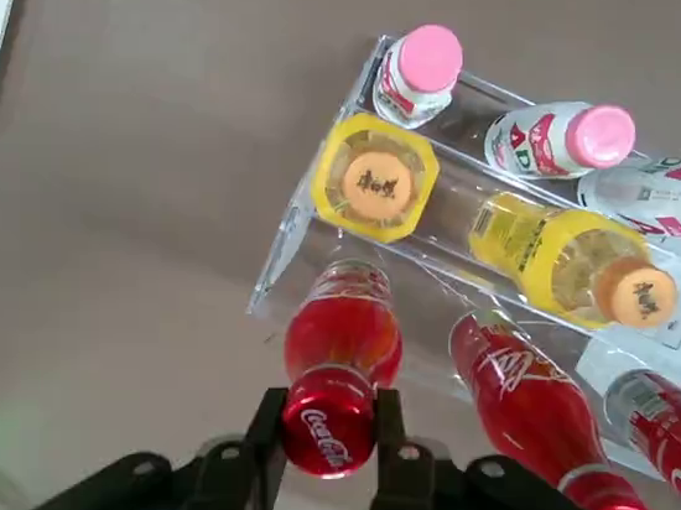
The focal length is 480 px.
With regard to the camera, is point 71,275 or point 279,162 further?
point 71,275

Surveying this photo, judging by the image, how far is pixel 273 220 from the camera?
521 mm

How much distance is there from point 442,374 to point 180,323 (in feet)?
0.990

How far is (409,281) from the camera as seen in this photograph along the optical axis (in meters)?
0.519

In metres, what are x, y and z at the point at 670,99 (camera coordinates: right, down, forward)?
(0.336, -0.158, 0.472)

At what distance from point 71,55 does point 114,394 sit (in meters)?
0.374

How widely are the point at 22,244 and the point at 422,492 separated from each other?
1.909 feet

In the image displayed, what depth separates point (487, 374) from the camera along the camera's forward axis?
0.257 m

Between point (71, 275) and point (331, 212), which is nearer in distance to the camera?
point (331, 212)

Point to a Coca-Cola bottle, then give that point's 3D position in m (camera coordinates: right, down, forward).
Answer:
(341, 352), at (0.000, 0.034, 0.167)

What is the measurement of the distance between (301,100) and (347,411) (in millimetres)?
420

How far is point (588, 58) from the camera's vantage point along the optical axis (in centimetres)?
47.0

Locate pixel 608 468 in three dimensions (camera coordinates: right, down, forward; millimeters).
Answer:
(104, 83, 180)

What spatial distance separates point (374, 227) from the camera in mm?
245

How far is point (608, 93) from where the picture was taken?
475 mm

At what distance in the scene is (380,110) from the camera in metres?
0.438

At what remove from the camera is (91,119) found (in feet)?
1.678
